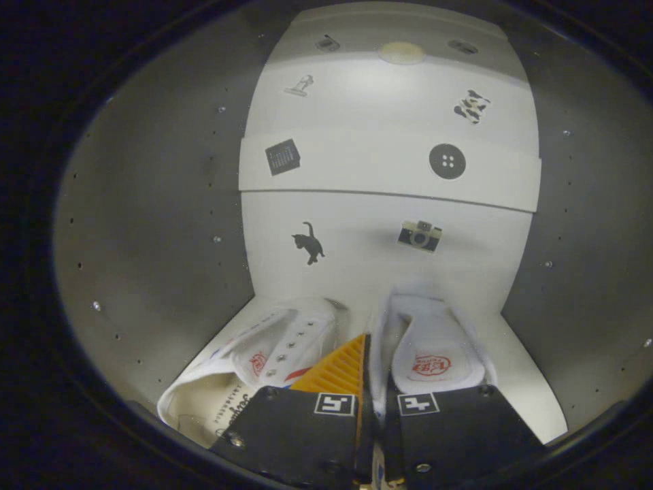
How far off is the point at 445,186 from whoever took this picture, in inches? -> That's 7.9 in.
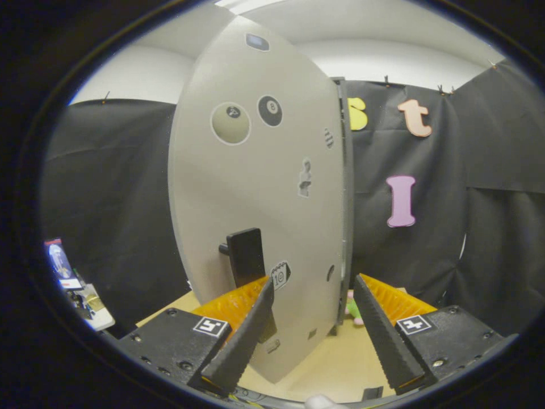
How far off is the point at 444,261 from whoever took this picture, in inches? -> That's 27.8 in.
